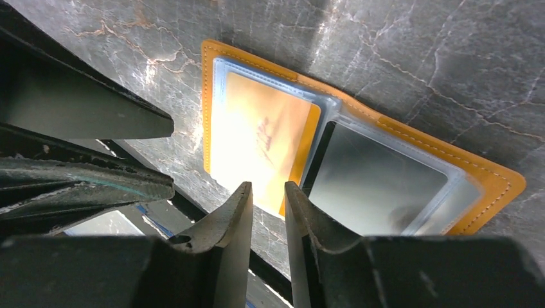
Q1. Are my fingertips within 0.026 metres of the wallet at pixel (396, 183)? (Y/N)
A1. N

